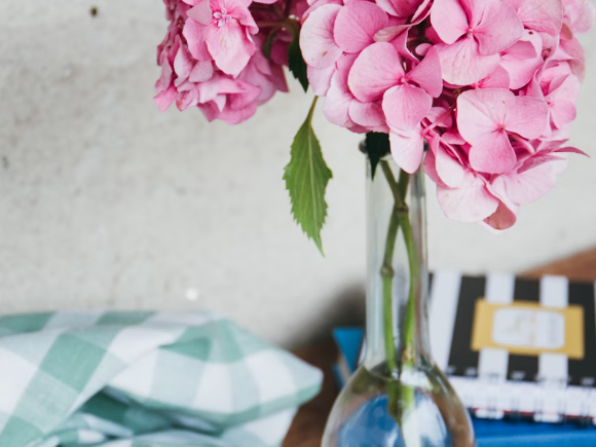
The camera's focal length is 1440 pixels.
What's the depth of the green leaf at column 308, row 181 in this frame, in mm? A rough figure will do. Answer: Roughly 612 mm
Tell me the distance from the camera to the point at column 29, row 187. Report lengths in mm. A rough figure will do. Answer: Roughly 801 mm
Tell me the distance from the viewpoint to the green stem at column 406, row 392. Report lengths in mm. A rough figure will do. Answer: Roughly 651 mm
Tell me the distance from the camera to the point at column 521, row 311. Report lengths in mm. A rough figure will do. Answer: Roughly 846 mm
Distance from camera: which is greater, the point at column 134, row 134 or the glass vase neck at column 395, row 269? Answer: The point at column 134, row 134
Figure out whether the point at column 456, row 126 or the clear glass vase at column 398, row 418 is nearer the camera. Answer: The point at column 456, row 126
